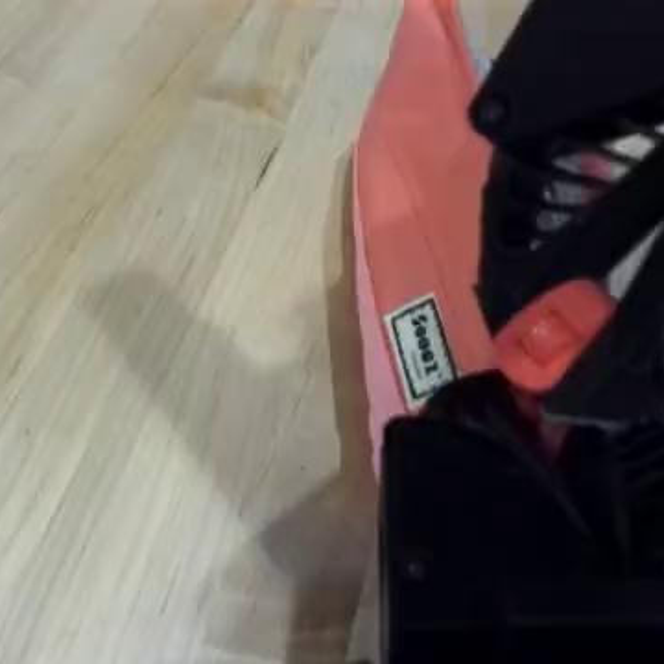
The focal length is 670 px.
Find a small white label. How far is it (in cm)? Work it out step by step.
Position in the image: (414, 323)
Edges: (396, 357), (446, 344)
Span in pixels = sqrt((446 - 396)^2 + (357 - 344)^2) = 52 px
Real span ≈ 1.6 cm
Distance = focal length * real span / span in pixels = 670 * 1.6 / 52 = 20.6 cm
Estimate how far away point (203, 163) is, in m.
0.314
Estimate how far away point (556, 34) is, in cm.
16.0
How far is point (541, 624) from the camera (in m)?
0.085
